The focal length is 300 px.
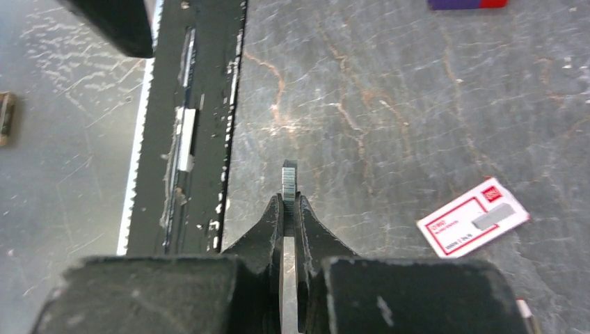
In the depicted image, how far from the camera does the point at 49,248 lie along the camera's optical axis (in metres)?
0.371

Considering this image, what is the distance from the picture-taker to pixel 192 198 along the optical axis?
0.320 metres

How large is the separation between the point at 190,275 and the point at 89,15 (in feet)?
0.364

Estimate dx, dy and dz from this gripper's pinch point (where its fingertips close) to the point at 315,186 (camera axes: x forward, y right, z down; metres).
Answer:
(0.131, 0.022, 0.001)

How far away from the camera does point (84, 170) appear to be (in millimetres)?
371

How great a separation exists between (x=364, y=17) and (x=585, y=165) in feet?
0.708

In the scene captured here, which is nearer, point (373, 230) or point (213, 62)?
point (373, 230)

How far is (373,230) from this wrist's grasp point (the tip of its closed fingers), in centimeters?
13.5

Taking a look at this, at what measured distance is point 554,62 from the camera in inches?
9.24

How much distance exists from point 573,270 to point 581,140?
0.311 ft

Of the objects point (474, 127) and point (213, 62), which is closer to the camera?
point (474, 127)

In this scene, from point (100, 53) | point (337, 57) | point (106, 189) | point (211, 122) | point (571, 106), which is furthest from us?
point (100, 53)

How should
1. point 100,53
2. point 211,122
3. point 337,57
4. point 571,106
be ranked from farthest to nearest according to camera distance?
point 100,53
point 211,122
point 337,57
point 571,106

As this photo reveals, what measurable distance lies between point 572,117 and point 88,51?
530 millimetres

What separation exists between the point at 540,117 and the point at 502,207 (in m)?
0.080

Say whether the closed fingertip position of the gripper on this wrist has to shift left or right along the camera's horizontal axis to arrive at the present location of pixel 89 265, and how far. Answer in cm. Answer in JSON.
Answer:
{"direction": "left", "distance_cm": 2.1}

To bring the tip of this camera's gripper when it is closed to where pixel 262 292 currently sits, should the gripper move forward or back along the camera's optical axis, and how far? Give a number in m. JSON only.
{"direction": "back", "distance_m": 0.102}

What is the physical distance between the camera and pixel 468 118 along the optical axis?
0.814 feet

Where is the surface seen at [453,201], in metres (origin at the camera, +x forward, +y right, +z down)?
(0.229, 0.122, 0.026)

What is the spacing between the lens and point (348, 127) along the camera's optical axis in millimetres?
279

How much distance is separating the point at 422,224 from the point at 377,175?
55 millimetres

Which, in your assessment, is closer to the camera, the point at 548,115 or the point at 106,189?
the point at 548,115

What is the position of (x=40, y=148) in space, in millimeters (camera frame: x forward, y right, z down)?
(402, -342, -26)

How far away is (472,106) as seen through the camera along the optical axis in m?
0.248

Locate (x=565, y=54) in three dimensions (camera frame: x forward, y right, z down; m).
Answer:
(0.233, 0.213, -0.088)

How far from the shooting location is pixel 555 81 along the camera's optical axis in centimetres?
23.2

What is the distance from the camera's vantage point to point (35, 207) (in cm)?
38.9
